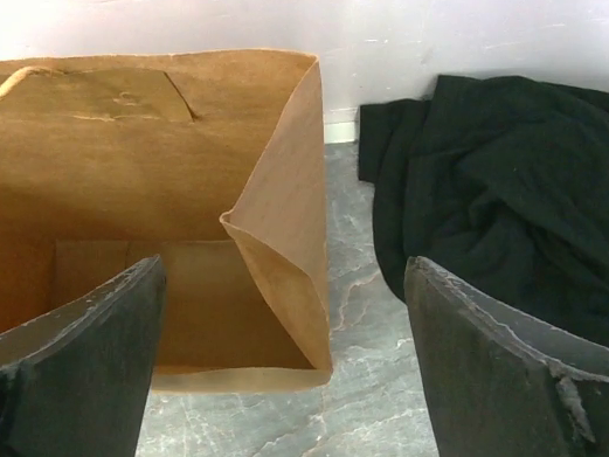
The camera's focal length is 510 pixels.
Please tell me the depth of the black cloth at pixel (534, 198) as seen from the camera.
15.1 inches
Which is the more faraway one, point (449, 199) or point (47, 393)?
Point (449, 199)
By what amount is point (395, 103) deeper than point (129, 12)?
5.4 inches
